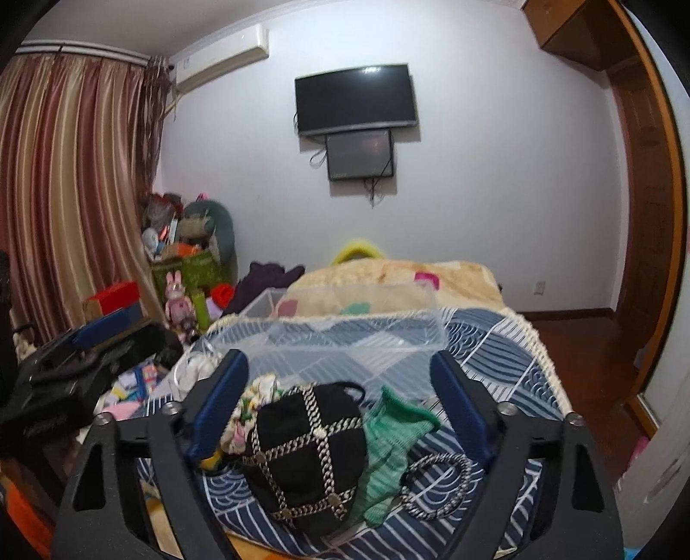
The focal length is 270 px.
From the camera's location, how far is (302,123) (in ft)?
4.70

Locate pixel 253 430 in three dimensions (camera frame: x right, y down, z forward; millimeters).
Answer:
(-63, 108, 172)

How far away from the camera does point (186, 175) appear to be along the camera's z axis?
5.815 feet

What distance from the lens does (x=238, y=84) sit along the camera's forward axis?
145.3 centimetres

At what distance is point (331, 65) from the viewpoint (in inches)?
51.47

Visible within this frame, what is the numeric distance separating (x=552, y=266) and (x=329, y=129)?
174.6cm

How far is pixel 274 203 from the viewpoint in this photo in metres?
1.72

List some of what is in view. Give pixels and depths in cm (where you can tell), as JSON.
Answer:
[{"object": "braided ring", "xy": [436, 483]}, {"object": "green knit cloth", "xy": [388, 448], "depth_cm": 16.7}, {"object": "beige blanket", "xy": [397, 276]}]

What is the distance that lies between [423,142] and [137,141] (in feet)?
7.00

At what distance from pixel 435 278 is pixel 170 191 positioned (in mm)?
2165

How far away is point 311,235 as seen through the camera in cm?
173.7

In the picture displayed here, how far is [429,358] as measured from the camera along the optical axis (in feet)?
0.73

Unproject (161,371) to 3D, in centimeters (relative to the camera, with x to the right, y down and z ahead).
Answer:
(-53.3, 25.7, 64.9)

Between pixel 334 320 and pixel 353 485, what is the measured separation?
32.3 cm

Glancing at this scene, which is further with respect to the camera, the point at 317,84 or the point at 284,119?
the point at 284,119

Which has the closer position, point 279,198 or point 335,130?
point 335,130

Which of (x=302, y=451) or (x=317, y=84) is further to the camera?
(x=317, y=84)

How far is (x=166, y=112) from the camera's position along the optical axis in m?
1.59
